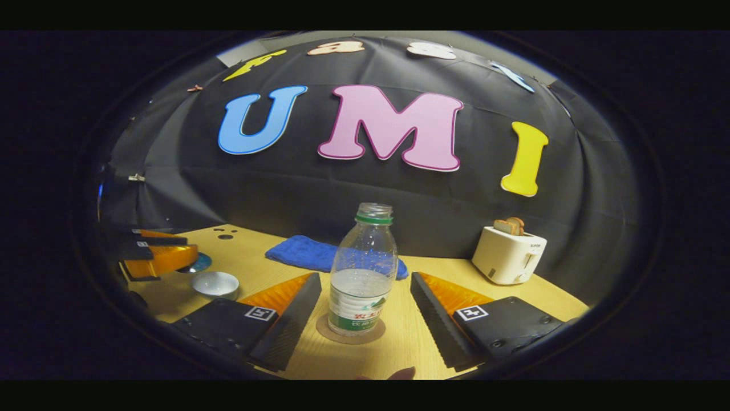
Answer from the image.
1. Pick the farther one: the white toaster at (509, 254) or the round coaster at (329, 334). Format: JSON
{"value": "white toaster"}
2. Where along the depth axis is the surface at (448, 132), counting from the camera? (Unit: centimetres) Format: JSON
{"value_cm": 47.3}
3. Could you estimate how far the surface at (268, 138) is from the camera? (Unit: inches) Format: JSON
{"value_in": 20.4}
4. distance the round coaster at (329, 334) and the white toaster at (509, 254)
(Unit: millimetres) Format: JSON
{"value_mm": 492}
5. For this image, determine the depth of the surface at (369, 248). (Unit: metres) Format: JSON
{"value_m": 0.171}
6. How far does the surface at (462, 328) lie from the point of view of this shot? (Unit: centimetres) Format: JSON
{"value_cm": 6.5}
